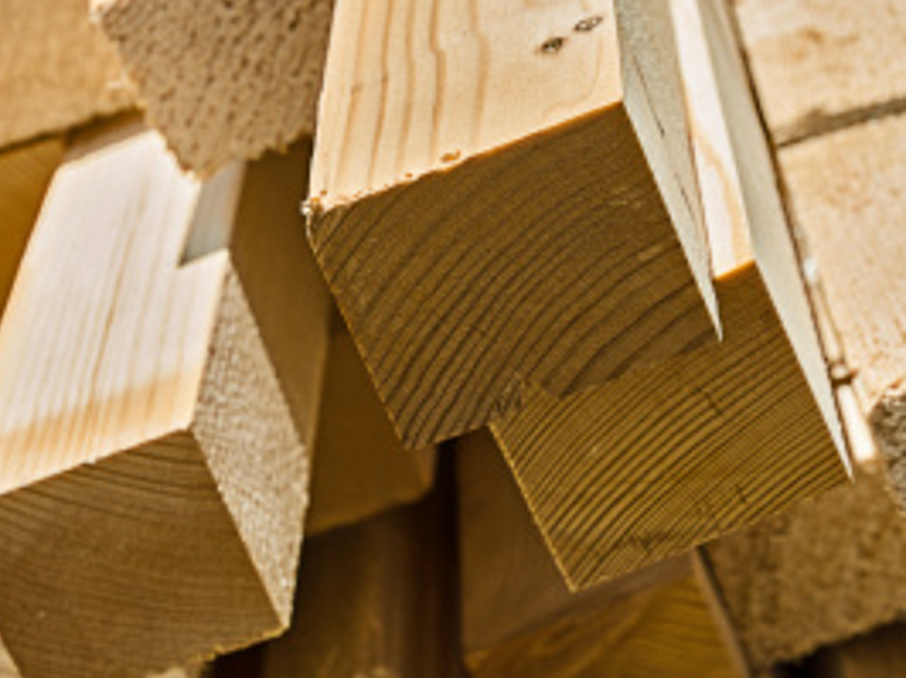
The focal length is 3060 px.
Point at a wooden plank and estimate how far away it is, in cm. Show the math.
Pixel: (699, 400)
Opposite edges: (645, 563), (720, 5)
Span in the image = √((720 − 645)² + (563 − 5)²) = 563 px
Actual span ≈ 8.5 cm
Depth = focal length × actual span / span in the image = 3060 × 8.5 / 563 = 46.2 cm
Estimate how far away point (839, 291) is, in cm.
47.5
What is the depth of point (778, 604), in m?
0.609
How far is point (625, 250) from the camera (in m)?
0.428
